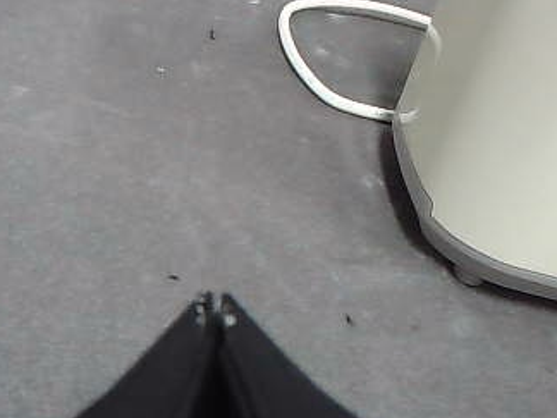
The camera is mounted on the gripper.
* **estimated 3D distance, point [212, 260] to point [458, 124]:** 119mm.
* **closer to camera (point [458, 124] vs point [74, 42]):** Point [458, 124].
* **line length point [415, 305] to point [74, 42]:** 256mm.
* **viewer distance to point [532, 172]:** 315mm.
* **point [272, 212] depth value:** 367mm.
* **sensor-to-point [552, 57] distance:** 293mm.
